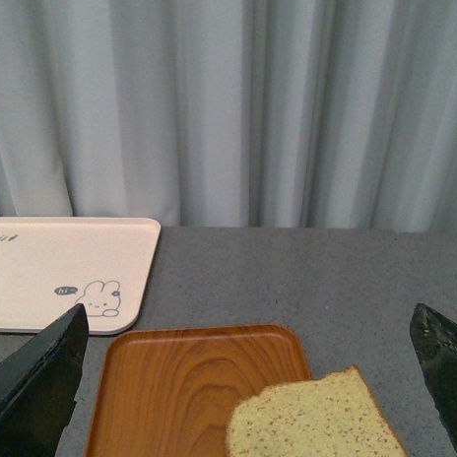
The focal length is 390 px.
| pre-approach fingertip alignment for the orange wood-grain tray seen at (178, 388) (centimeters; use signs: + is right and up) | -4.0, -27.7 |
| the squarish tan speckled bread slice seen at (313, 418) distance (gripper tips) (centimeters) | 29.9 |
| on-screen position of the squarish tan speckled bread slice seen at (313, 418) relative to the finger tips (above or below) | below |
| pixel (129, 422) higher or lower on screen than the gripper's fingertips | lower |
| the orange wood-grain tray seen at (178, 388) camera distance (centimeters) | 40.2 |
